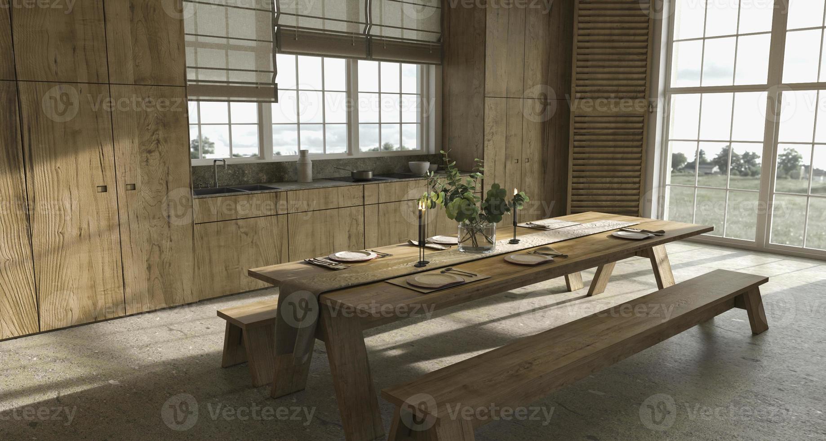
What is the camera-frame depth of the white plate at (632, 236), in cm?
382.6
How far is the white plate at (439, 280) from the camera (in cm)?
272.9
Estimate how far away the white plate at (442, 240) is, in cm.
364.1
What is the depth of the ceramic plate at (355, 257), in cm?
323.0
